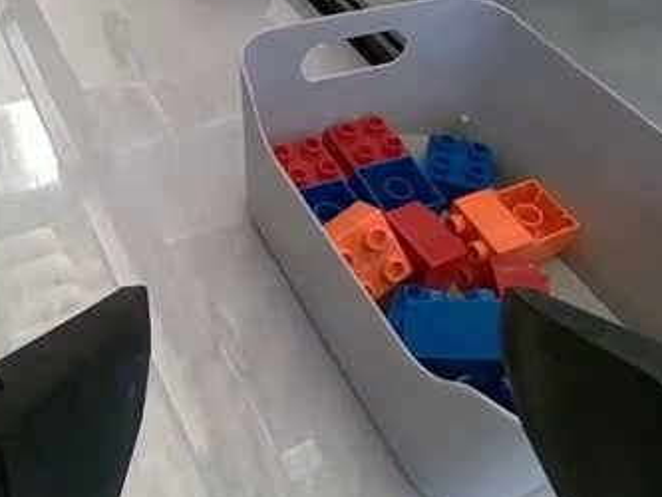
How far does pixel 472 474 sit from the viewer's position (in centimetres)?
20.5

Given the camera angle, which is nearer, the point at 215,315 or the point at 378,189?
the point at 215,315

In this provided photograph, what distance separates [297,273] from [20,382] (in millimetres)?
202

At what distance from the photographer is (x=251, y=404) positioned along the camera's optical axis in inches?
9.72

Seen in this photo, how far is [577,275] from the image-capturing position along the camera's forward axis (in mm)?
310

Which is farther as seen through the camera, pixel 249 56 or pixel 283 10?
pixel 283 10

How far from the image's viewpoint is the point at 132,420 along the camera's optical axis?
94 mm

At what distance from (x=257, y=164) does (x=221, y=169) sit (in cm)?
6.4

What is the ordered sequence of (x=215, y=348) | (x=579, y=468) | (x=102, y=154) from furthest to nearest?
(x=102, y=154)
(x=215, y=348)
(x=579, y=468)

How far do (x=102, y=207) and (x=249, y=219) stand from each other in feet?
0.23

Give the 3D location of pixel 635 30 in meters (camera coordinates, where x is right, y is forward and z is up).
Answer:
(1.010, 2.238, 0.733)

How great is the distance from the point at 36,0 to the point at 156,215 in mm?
210

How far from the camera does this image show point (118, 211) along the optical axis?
0.30 metres

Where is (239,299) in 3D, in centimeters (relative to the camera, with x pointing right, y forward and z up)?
(-4.0, 27.7, -2.2)

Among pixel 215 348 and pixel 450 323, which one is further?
pixel 215 348

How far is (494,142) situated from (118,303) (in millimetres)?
270

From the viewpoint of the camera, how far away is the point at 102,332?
0.08 metres

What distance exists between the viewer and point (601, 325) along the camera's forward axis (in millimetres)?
93

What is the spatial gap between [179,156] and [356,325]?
150mm

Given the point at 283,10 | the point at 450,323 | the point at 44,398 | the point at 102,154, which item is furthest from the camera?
the point at 283,10

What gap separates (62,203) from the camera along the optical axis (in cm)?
29.3

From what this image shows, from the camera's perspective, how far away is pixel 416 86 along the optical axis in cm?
32.8

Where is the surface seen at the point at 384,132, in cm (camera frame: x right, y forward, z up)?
(2.5, 32.2, 5.8)
